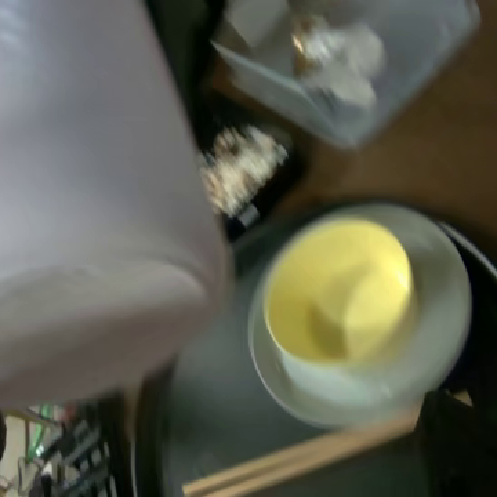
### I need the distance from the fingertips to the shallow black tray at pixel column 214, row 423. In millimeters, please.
353

